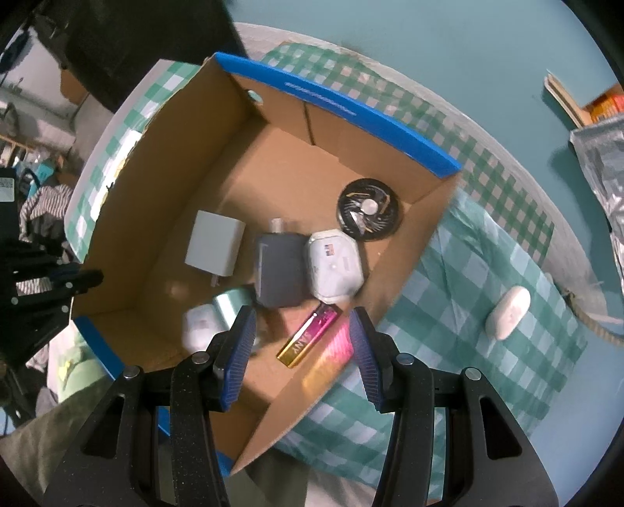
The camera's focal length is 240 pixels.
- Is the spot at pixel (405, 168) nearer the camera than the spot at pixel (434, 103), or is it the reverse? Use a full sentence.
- Comparing how far the spot at pixel (405, 168) and the spot at pixel (434, 103) are from the camera, the nearer is the spot at pixel (405, 168).
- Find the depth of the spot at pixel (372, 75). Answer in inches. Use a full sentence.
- By my estimate, the spot at pixel (372, 75) is 22.1 inches from the camera.
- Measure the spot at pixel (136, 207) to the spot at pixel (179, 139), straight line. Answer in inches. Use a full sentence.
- As the crow flies, the spot at pixel (136, 207) to the spot at pixel (179, 139) is 3.1 inches.
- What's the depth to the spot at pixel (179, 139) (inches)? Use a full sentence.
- The estimated depth of the spot at pixel (179, 139) from the camera is 7.5 inches.
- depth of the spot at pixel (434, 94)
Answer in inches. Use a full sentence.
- The spot at pixel (434, 94) sits 19.8 inches from the camera.
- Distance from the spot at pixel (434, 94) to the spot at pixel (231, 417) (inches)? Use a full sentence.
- The actual distance between the spot at pixel (231, 417) and the spot at pixel (434, 94) is close to 32.8 inches.
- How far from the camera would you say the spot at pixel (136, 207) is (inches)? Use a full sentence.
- The estimated depth of the spot at pixel (136, 207) from the camera is 7.5 inches.
